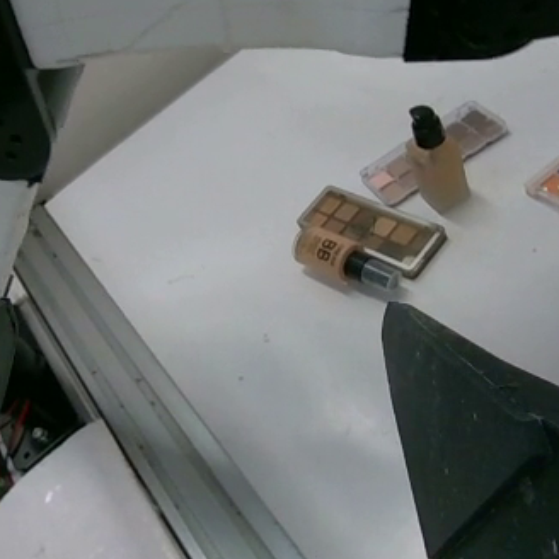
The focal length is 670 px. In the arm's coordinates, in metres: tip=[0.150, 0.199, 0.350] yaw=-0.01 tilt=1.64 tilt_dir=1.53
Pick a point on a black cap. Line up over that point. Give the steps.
Black cap: at (428, 126)
Going straight down, the gripper lands: below the image
Offset right in the image ≈ 0.071 m
Offset up in the image ≈ 0.336 m
Image right, in the arm's axes = (cos(yaw), sin(yaw)) = (cos(-0.01), sin(-0.01)) = (1.000, -0.010)
Image up, in the arm's axes = (-sin(yaw), cos(yaw)) = (0.010, 1.000)
Move = offset right × image right + offset up × image up = 0.071 × (1.000, -0.010) + 0.336 × (0.010, 1.000) = (0.074, 0.335) m
New position = tip + move = (0.150, 0.199) + (0.074, 0.335) = (0.224, 0.534) m
Length of the move = √(0.074² + 0.335²) = 0.343 m
Lined up before moving (within 0.02 m)? 0.343 ≥ 0.02, so no
